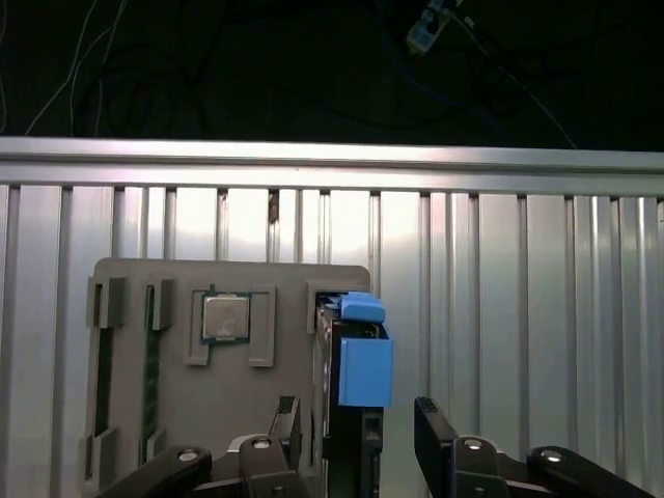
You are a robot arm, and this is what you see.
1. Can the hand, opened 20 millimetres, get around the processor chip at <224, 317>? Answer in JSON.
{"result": false}
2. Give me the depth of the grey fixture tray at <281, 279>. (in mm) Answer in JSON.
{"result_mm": 310}
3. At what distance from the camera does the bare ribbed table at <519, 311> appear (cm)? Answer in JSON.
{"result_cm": 32.6}
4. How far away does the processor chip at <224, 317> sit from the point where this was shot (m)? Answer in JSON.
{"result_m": 0.298}
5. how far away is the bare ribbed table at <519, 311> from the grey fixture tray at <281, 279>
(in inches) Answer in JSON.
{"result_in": 7.5}
